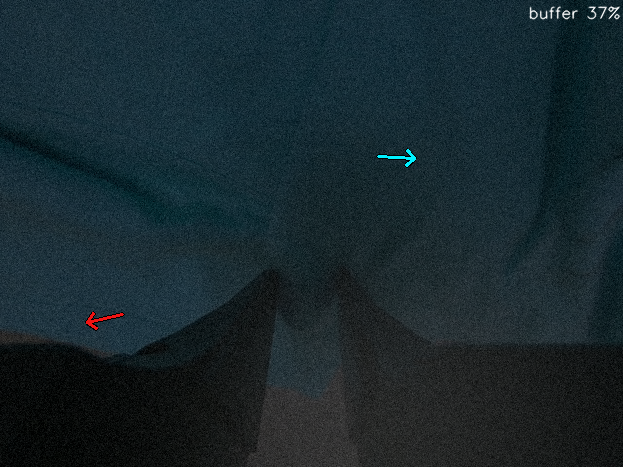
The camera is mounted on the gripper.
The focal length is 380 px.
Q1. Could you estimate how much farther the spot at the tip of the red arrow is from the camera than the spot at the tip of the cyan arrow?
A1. 5.1 cm

